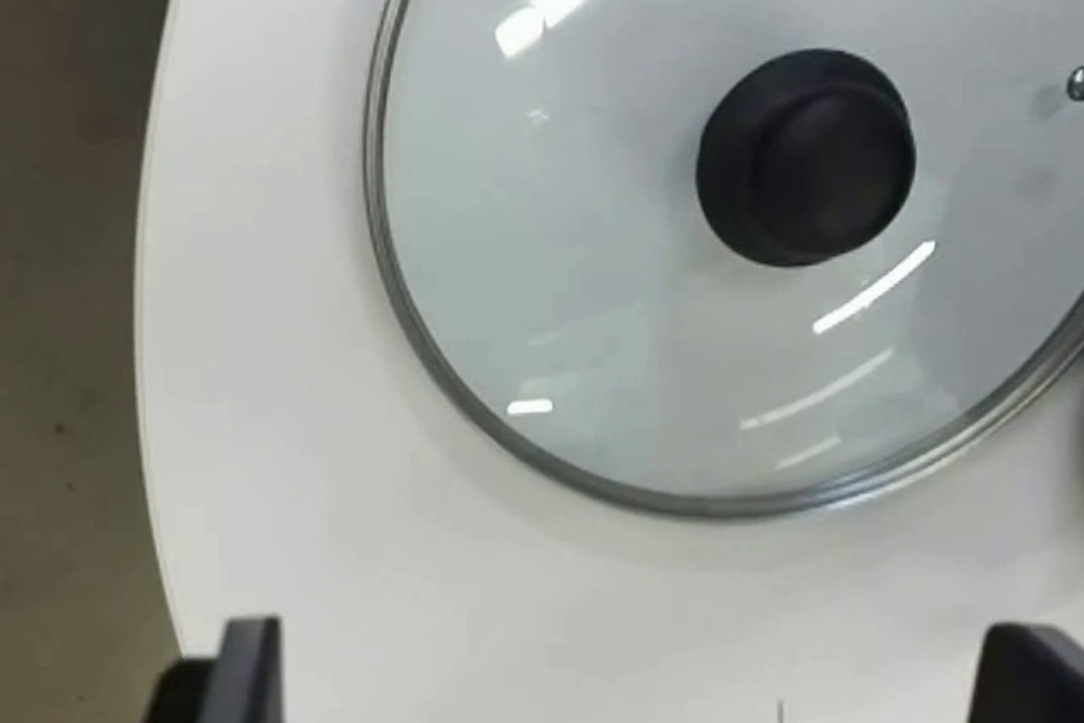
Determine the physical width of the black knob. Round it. I'd say 6 centimetres.
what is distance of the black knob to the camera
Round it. The depth is 33 centimetres.
